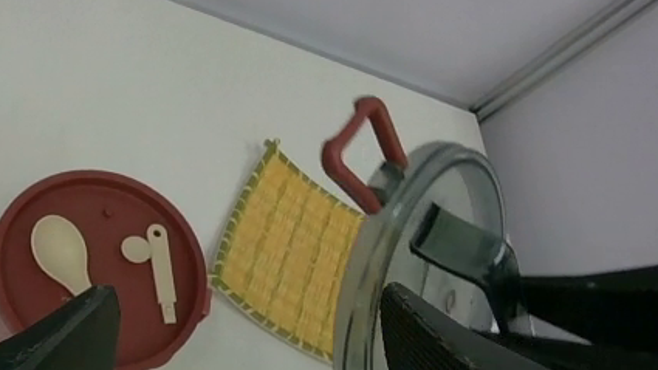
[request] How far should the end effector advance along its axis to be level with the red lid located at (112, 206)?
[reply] Roughly 0.199 meters ahead of the tips.
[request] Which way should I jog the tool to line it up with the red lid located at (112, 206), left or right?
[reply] I'm going with left.
